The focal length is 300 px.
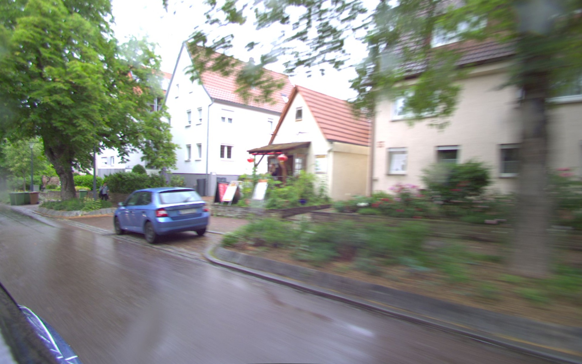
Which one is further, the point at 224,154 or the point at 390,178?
the point at 224,154

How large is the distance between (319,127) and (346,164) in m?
2.20

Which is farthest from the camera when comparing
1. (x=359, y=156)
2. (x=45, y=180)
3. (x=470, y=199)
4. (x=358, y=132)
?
(x=45, y=180)

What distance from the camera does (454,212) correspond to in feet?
27.2

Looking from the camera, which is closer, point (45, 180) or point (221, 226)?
point (221, 226)

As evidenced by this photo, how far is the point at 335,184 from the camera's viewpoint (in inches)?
560

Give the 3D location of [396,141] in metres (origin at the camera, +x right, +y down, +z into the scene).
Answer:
(4.47, -1.57, 12.35)

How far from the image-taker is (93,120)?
15641 mm

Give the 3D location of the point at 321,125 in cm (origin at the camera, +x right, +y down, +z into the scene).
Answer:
(164, -251, 1419)

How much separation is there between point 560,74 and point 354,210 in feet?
21.7

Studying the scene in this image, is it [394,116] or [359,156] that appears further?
[359,156]

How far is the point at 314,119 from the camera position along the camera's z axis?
47.2 ft

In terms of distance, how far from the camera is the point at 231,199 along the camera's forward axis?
13.1 m

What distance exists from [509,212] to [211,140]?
17719mm

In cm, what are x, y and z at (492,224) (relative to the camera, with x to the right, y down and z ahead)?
(460, 94, 677)

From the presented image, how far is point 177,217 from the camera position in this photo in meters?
7.95

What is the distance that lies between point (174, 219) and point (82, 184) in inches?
1168

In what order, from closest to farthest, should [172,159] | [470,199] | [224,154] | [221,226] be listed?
1. [470,199]
2. [221,226]
3. [172,159]
4. [224,154]

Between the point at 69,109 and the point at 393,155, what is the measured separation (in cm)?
1436

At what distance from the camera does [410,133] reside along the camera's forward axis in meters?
12.0

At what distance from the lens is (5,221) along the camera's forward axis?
1383cm

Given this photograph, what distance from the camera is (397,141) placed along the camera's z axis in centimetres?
1229

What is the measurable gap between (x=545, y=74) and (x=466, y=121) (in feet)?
25.2
